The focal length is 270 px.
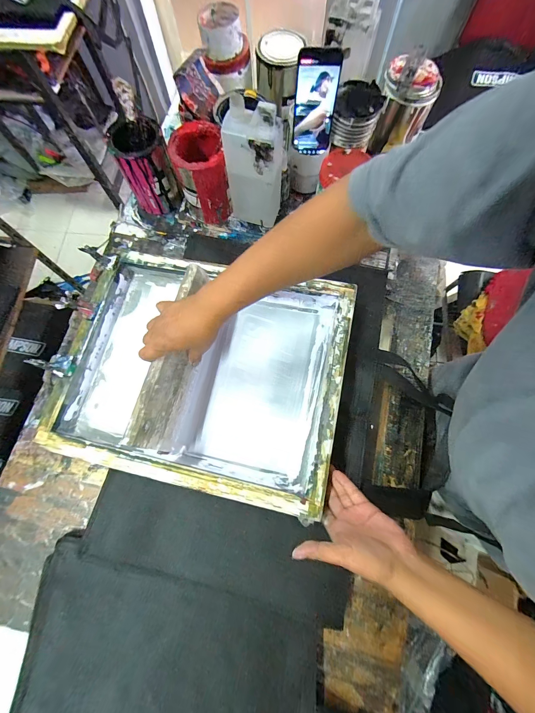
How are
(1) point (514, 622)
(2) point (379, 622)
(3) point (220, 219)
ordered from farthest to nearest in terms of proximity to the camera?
(3) point (220, 219) → (2) point (379, 622) → (1) point (514, 622)

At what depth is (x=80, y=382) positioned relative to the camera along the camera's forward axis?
1.729 ft

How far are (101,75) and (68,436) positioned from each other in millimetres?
1837

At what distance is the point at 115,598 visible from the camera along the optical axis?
426mm

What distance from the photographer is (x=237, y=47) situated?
0.538 meters

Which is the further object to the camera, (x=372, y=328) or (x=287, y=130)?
(x=287, y=130)

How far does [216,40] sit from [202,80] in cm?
7.6

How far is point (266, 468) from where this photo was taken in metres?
0.477

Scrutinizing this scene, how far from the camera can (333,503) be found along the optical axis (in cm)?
42.9

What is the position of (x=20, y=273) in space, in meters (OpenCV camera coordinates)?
(-0.977, -0.329, 1.077)

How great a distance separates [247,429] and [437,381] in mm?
398

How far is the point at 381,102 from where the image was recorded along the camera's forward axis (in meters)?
0.526

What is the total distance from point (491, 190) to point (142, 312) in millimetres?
582

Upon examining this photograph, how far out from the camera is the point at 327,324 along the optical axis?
0.540 meters

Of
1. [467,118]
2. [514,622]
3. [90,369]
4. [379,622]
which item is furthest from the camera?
[90,369]

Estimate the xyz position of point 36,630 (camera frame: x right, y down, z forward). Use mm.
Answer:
(-329, 389, 387)

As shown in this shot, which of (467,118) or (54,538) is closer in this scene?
(467,118)

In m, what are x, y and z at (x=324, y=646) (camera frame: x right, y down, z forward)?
(0.093, 0.471, 0.441)

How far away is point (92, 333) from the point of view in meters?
0.532

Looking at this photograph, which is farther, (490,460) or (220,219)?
(220,219)

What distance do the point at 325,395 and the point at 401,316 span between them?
273 millimetres

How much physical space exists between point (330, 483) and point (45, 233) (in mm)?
2108

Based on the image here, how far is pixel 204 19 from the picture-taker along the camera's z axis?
1.746 feet
